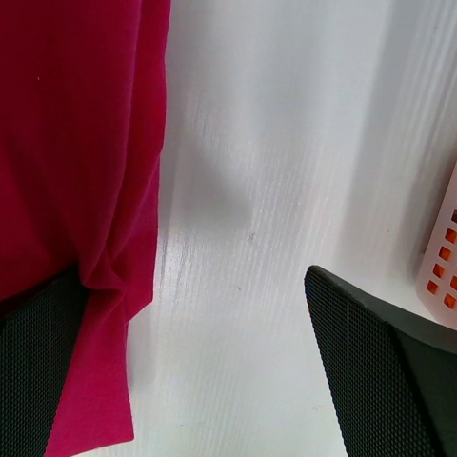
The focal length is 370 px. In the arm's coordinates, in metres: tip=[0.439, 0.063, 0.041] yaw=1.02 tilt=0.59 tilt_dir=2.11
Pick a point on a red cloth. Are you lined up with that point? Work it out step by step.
Red cloth: pixel (30, 100)
Going straight down, the gripper lands at: (176, 246)
Error right in the image ≈ -0.052 m
Error up in the image ≈ 0.066 m
Image right, in the arm's axes = (cos(yaw), sin(yaw)) = (cos(1.02), sin(1.02)) = (0.523, 0.852)
Image up, in the arm's axes = (-sin(yaw), cos(yaw)) = (-0.852, 0.523)
Move = error right × image right + error up × image up = -0.052 × (0.523, 0.852) + 0.066 × (-0.852, 0.523) = (-0.083, -0.010) m
New position = tip + move = (0.439, 0.063) + (-0.083, -0.010) = (0.356, 0.053) m
Length of the move = √((-0.083)² + (-0.010)²) = 0.084 m
Lined up (within 0.02 m)? 0.084 ≥ 0.02, so no
